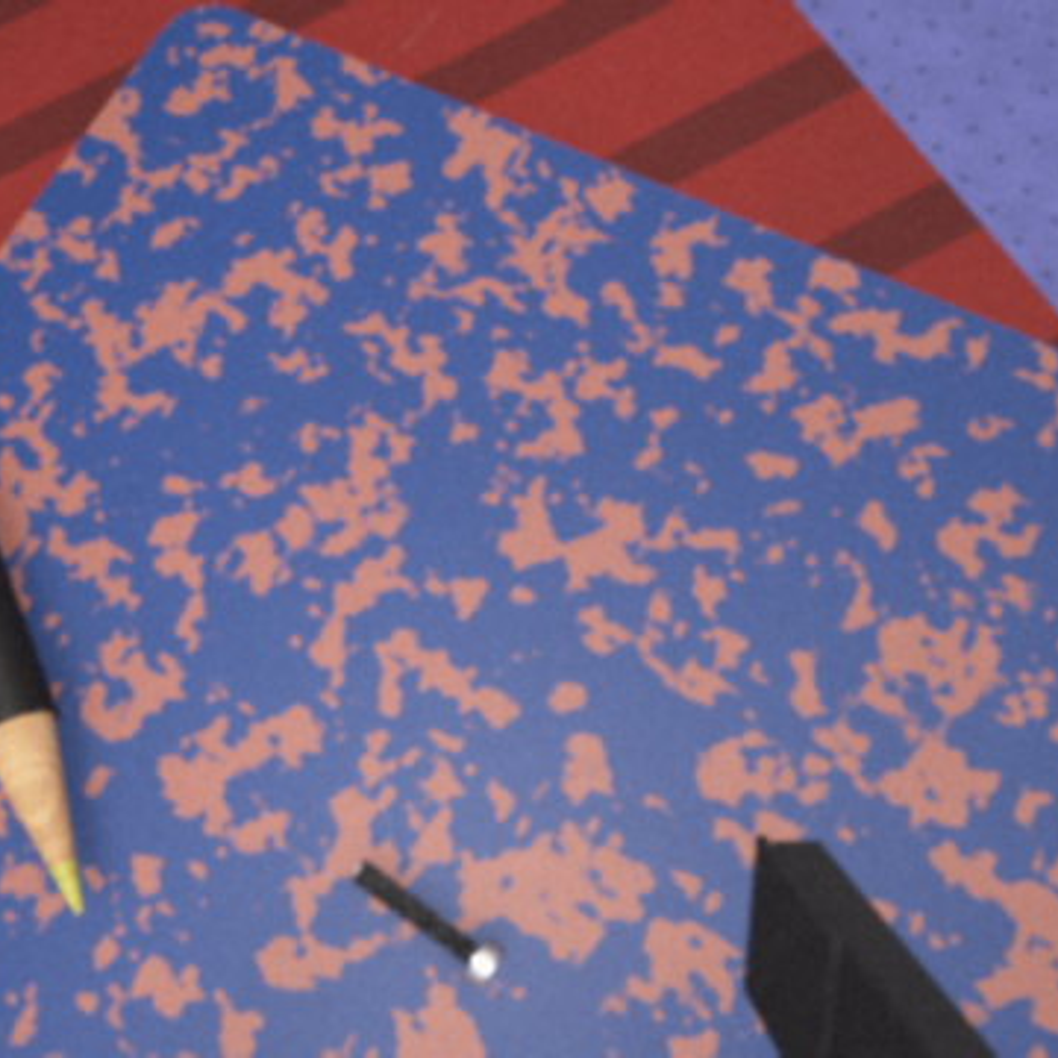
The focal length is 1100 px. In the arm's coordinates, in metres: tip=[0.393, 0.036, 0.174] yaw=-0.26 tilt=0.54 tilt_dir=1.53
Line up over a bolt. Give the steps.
Bolt: pixel (430, 924)
Going straight down, the gripper lands at: (440, 898)
Offset right in the image ≈ -0.002 m
Offset up in the image ≈ -0.005 m
Image right, in the arm's axes = (cos(yaw), sin(yaw)) = (cos(-0.26), sin(-0.26)) = (0.966, -0.257)
Image up, in the arm's axes = (-sin(yaw), cos(yaw)) = (0.257, 0.966)
Move = offset right * image right + offset up * image up = -0.002 * (0.966, -0.257) + (-0.005) * (0.257, 0.966) = (-0.003, -0.004) m
New position = tip + move = (0.393, 0.036) + (-0.003, -0.004) = (0.390, 0.032) m
Length of the move = sqrt((-0.003)^2 + (-0.004)^2) = 0.005 m
Already lined up (within 0.02 m)? 0.005 < 0.02, so yes
